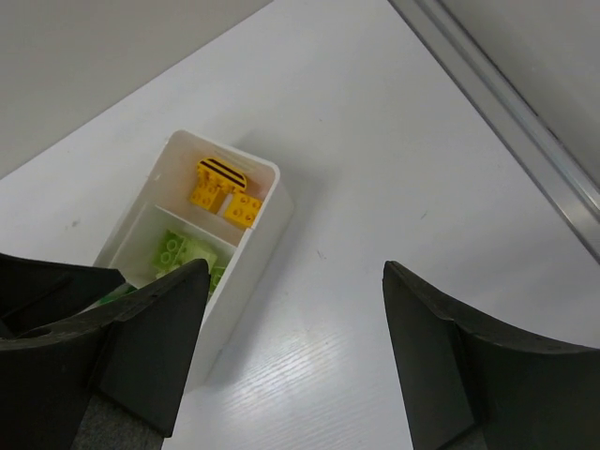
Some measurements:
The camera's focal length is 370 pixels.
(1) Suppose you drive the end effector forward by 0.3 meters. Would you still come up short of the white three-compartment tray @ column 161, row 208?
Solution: No
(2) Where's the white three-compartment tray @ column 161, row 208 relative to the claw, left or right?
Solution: Left
